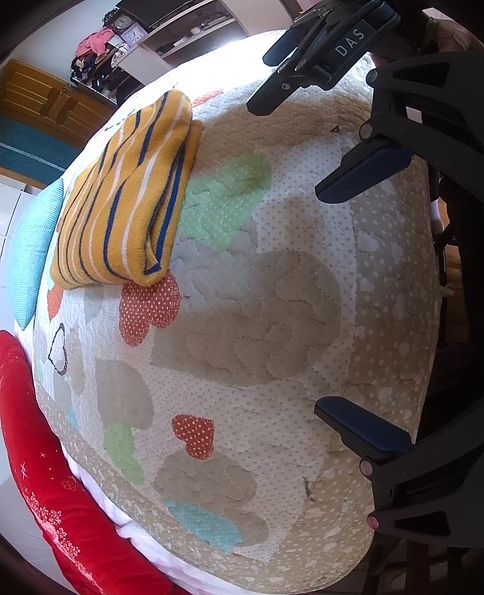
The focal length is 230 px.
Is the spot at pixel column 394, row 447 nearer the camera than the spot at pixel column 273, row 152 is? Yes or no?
yes
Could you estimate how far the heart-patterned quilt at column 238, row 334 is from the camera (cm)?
14.0
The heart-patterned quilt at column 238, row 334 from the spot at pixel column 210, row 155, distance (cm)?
16.2
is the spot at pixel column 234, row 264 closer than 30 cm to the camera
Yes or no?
yes
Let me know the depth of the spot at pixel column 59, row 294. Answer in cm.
34.8
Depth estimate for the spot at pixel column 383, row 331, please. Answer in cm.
11.6
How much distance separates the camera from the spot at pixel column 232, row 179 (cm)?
16.1
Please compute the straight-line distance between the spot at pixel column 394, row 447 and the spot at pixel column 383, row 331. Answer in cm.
7.6
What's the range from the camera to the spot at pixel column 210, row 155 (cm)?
17.9
